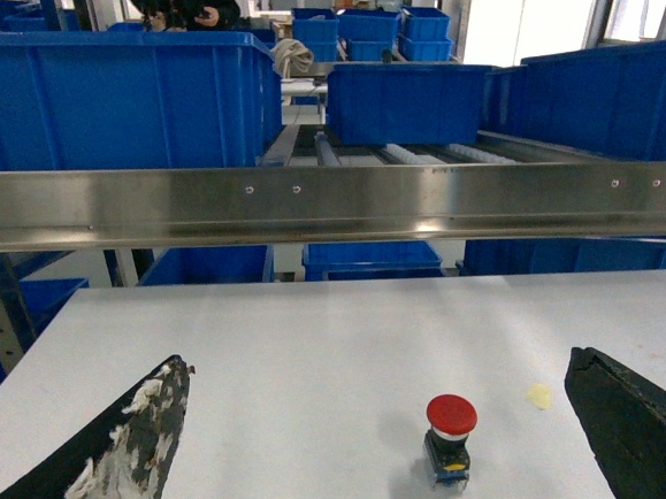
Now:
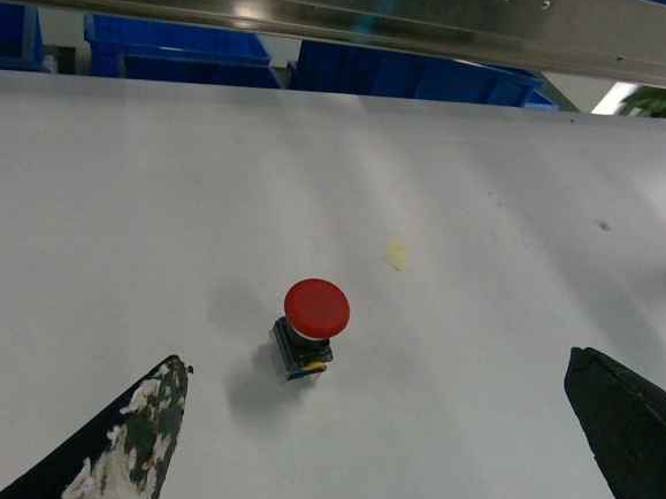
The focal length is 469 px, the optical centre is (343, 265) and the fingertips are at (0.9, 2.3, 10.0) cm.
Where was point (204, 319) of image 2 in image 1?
[374, 437]
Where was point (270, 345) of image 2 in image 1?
[424, 458]
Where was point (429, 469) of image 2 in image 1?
out of view
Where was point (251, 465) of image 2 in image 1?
out of view
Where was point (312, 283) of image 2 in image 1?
[448, 397]
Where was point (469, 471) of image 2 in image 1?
out of view
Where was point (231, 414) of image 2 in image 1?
out of view
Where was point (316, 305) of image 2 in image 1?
[450, 411]
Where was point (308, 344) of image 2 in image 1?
[448, 447]
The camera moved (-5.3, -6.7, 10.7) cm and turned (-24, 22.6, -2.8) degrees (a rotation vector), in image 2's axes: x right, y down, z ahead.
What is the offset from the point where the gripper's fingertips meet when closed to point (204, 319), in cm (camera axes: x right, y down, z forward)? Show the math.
Same point in image 1: (374, 437)
Lens distortion: small
With the camera's turn undone = (374, 437) rotated by (24, -22.6, 2.8) degrees = (181, 231)
Shift in y = 231 - 319 = -88 px
Pixels from centre = 231 - 265 = -34 px
Depth = (focal length * move down - pixels from centre * move ahead) / shift = (469 * (-6.7) - (-34) * 10.7) / (-88) = (-3142.3 - (-363.8)) / (-88) = -2778.5 / (-88) = 31.6 cm
Right of the camera = (x - centre x) * depth / focal length = (204 - 343) * 31.6 / 469 = -9.4 cm
Down from the camera = (y - centre y) * depth / focal length = (319 - 265) * 31.6 / 469 = 3.6 cm
From the fingertips = (right, down, depth) - fingertips = (-9.4, 3.6, 31.6) - (0.9, 2.3, 10.0) = (-10.3, 1.3, 21.6) cm
If I closed now, would that point be between the fingertips? no
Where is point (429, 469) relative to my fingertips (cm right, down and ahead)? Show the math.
Same point in image 1: out of view, so can't triangulate
Estimated depth: about 30.3 cm
Right of the camera = (x - centre x) * depth / focal length = (429 - 343) * 30.3 / 469 = 5.6 cm
Down from the camera = (y - centre y) * depth / focal length = (469 - 265) * 30.3 / 469 = 13.2 cm
From the fingertips = (right, down, depth) - fingertips = (5.6, 13.2, 30.3) - (0.9, 2.3, 10.0) = (4.7, 10.9, 20.3) cm
If I closed now, would that point be between the fingertips? no
